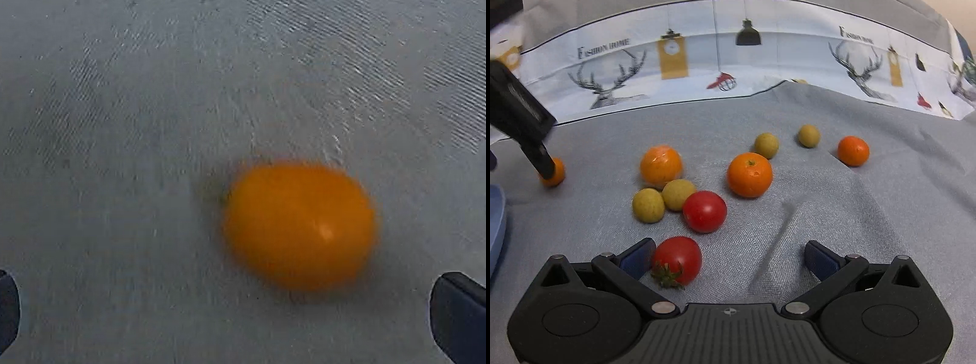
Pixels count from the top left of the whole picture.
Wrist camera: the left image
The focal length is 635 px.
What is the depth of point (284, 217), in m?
0.152
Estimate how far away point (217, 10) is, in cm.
18.9
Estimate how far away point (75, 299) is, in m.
0.170
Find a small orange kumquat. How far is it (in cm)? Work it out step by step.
Position in the image: (300, 225)
Opposite edges: (221, 221), (379, 233)
Span in the image = sqrt((379 - 221)^2 + (233 - 221)^2) = 158 px
Actual span ≈ 4.0 cm
Distance from the camera = focal length * actual span / span in the image = 635 * 4.0 / 158 = 16.1 cm
